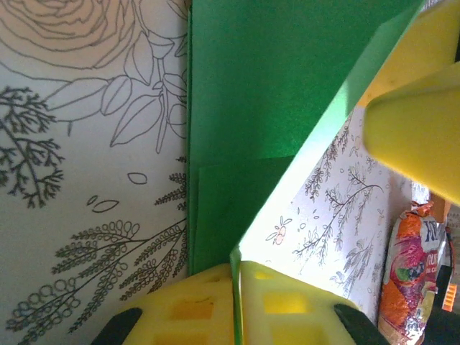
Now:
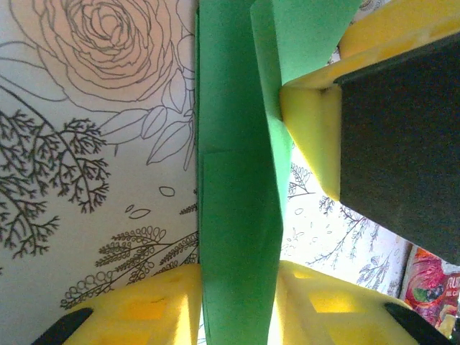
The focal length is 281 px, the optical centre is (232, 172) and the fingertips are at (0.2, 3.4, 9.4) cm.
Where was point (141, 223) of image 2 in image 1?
[109, 218]
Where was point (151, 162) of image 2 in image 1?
[116, 144]
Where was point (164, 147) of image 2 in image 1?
[131, 126]
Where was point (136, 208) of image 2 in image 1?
[100, 200]
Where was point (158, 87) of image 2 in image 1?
[119, 52]
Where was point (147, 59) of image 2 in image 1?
[103, 16]
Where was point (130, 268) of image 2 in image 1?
[98, 272]
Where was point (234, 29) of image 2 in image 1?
out of view
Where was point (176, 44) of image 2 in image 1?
[138, 2]
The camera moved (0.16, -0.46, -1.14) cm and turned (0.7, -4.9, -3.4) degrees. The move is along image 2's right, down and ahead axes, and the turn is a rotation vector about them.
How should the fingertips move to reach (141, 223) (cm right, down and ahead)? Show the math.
Match in image 1: (109, 218)
Lens distortion: small
Without the rotation = (109, 218) rotated by (-0.7, 4.9, 3.4) degrees = (134, 213)
Parallax in y = 213 − 223 = -10 px
Pixels from centre = 213 − 172 = 41 px
Depth = (focal length × move down − pixels from centre × move ahead) ÷ parallax = (281 × (-0.46) − 41 × (-1.14)) ÷ (-10) = (-129.26 − (-46.74)) ÷ (-10) = -82.52 ÷ (-10) = 8.3 cm
Right of the camera = (x − centre x) × depth ÷ focal length = (141 − 232) × 8.3 ÷ 281 = -2.7 cm
Down from the camera = (y − centre y) × depth ÷ focal length = (223 − 172) × 8.3 ÷ 281 = 1.5 cm
Offset = (right, down, depth) − fingertips = (-2.7, 1.5, 8.3) − (0.2, 3.4, 9.4) = (-2.9, -1.9, -1.1) cm
Is that point where the fingertips would close? no
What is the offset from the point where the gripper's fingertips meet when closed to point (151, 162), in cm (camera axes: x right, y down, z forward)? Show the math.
Match in image 1: (116, 144)
Lens distortion: small
Without the rotation = (116, 144) rotated by (-0.7, 4.9, 3.4) degrees = (145, 142)
Parallax in y = 142 − 162 = -20 px
Pixels from centre = 142 − 172 = -30 px
Depth = (focal length × move down − pixels from centre × move ahead) ÷ parallax = (281 × (-0.46) − (-30) × (-1.14)) ÷ (-20) = (-129.26 − 34.2) ÷ (-20) = -163.46 ÷ (-20) = 8.2 cm
Right of the camera = (x − centre x) × depth ÷ focal length = (151 − 232) × 8.2 ÷ 281 = -2.4 cm
Down from the camera = (y − centre y) × depth ÷ focal length = (162 − 172) × 8.2 ÷ 281 = -0.3 cm
Offset = (right, down, depth) − fingertips = (-2.4, -0.3, 8.2) − (0.2, 3.4, 9.4) = (-2.6, -3.7, -1.2) cm
Is that point where the fingertips would close? no
